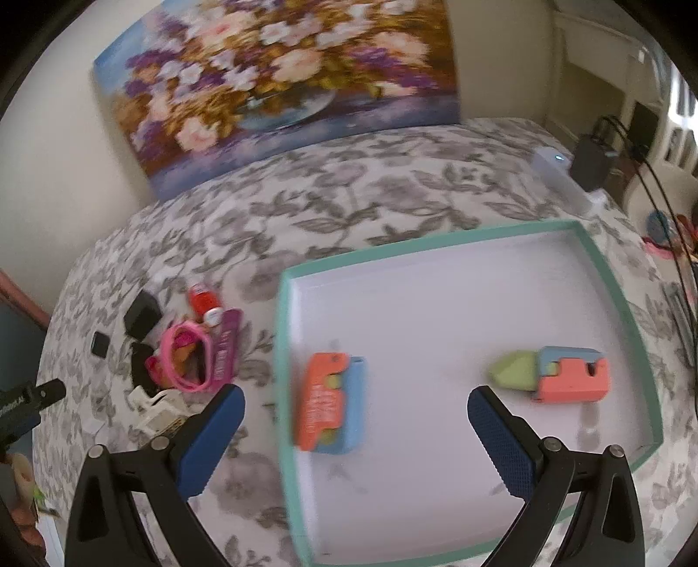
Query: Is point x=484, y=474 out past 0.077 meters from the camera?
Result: yes
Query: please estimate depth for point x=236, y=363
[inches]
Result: roughly 8.6 inches
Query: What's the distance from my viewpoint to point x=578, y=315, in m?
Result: roughly 0.175 meters
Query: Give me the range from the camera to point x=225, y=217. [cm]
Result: roughly 32.7 centimeters
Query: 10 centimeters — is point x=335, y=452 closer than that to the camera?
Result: no
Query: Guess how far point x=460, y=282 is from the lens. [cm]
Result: roughly 21.3 centimeters
